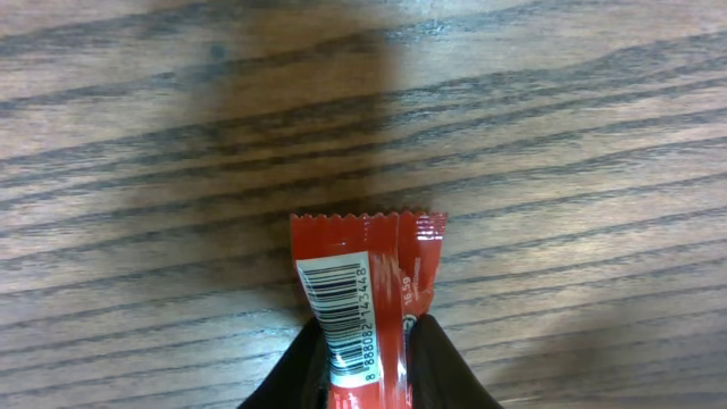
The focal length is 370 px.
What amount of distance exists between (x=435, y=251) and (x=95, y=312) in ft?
0.270

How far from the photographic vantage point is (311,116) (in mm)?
77

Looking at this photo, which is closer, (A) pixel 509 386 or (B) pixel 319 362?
(B) pixel 319 362

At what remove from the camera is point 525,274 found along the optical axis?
97mm

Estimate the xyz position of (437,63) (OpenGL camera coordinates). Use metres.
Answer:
(0.015, 0.029, -0.076)

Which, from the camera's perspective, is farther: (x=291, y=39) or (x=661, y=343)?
(x=661, y=343)

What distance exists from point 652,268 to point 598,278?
0.016 meters

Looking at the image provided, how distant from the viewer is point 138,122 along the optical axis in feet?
0.240

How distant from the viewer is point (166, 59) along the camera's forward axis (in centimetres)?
7.0

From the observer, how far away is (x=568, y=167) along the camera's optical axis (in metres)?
0.088

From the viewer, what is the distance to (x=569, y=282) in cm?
10.0

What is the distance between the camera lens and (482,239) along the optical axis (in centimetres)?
9.2

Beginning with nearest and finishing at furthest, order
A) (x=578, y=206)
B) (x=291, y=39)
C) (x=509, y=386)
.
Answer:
(x=291, y=39) < (x=578, y=206) < (x=509, y=386)

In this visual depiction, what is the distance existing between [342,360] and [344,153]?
0.153ft

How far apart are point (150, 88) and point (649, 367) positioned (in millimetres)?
158

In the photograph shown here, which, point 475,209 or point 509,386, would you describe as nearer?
point 475,209

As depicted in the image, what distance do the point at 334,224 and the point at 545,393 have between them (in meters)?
0.090

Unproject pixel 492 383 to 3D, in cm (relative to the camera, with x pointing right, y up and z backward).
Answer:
(3.8, -5.4, -11.0)

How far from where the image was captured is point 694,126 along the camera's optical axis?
87mm

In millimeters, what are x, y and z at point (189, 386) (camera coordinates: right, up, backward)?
(-47, -49, -98)

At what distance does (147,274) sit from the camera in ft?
0.279

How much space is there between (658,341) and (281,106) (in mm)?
129

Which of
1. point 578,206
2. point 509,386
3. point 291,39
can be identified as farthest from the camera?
point 509,386
